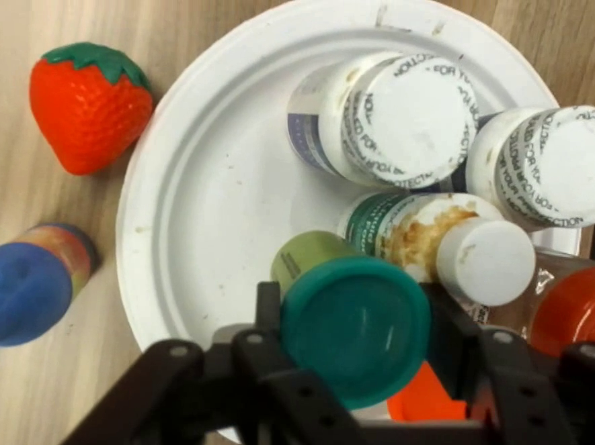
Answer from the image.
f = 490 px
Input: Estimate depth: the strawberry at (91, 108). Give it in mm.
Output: About 175 millimeters
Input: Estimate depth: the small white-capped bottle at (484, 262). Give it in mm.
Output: About 148 millimeters
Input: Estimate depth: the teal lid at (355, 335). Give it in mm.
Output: About 159 millimeters
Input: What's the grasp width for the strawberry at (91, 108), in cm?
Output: About 4.4 centimeters
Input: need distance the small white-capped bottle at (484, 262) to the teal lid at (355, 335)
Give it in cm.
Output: About 4.5 centimeters
